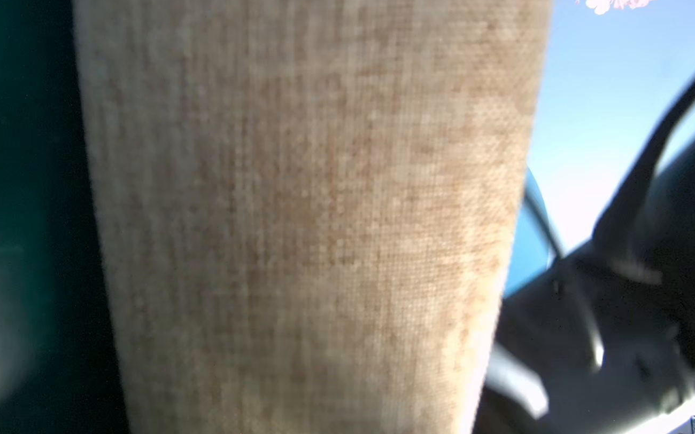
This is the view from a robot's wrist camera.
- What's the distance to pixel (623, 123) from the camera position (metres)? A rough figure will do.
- about 0.60 metres
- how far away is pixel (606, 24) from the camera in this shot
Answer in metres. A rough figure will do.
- about 0.54 metres
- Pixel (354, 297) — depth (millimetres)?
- about 60 millimetres
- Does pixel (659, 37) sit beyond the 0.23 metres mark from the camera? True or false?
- true
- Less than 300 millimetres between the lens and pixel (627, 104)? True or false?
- false
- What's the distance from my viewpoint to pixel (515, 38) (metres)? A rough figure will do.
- about 0.05 metres
